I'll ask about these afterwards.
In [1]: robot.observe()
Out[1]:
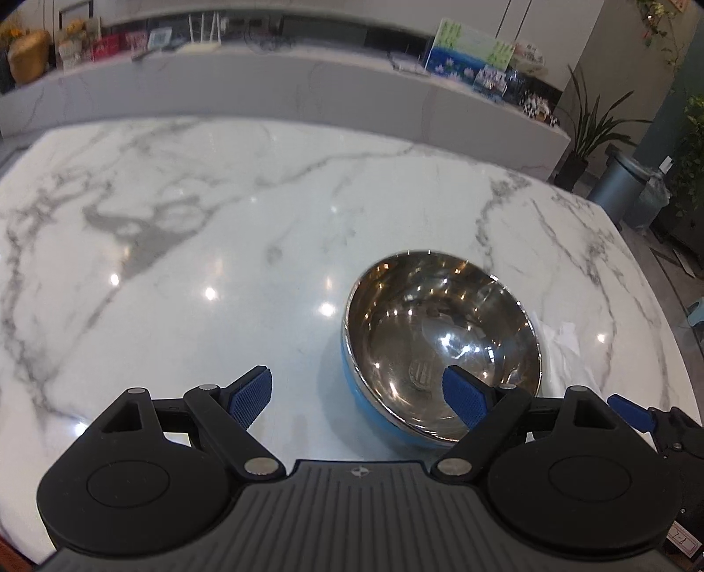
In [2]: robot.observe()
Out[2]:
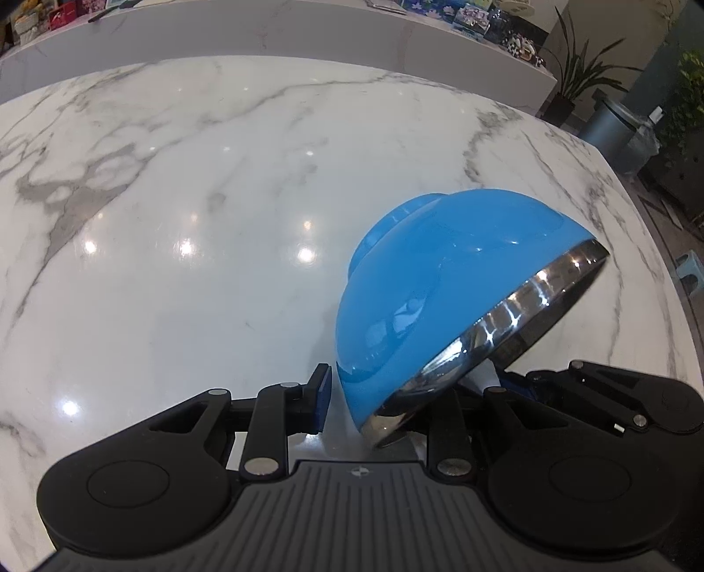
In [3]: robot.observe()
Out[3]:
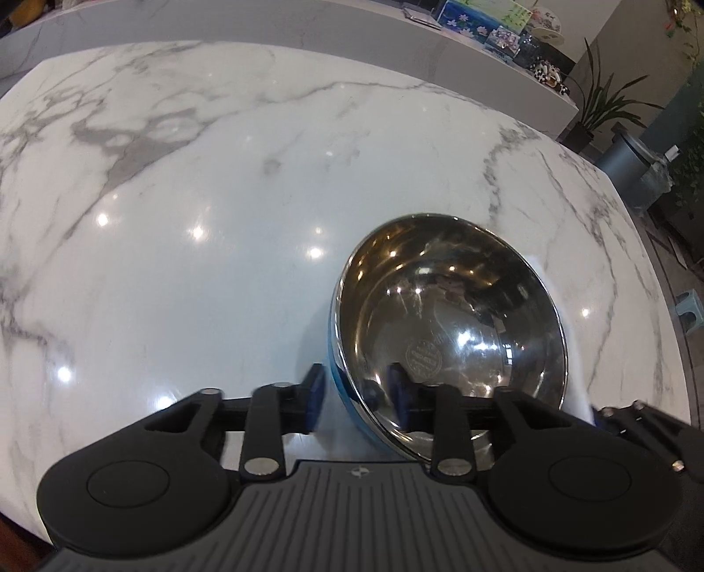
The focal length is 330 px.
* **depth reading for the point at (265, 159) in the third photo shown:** 0.249 meters
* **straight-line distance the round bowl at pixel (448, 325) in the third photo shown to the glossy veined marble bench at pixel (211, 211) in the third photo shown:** 0.176 meters
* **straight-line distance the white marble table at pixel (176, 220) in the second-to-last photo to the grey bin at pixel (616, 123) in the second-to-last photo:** 1.906 meters
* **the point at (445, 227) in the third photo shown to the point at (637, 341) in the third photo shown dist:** 0.348 meters
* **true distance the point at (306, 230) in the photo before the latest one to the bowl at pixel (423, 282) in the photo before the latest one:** 0.152 meters
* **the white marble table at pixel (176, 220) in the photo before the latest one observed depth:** 0.198 meters
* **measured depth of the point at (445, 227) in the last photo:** 0.168 meters
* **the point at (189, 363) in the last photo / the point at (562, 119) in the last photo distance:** 1.785 meters
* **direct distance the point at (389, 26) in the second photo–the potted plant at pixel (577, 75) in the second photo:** 0.998 meters
